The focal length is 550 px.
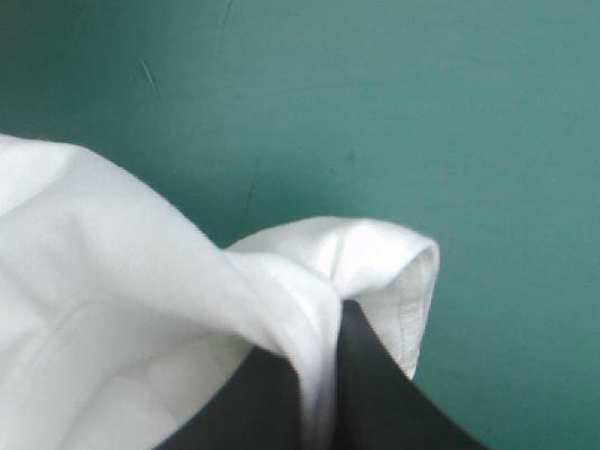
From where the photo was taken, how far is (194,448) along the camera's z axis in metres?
0.069

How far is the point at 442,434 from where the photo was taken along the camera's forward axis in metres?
0.073

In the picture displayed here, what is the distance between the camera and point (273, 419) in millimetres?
77

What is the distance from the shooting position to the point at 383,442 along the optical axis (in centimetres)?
7.0

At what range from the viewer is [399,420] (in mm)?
76

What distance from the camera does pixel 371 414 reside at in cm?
7.8

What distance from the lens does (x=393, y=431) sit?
0.073m

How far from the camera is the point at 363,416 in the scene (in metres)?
0.079

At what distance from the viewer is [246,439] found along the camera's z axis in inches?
2.81
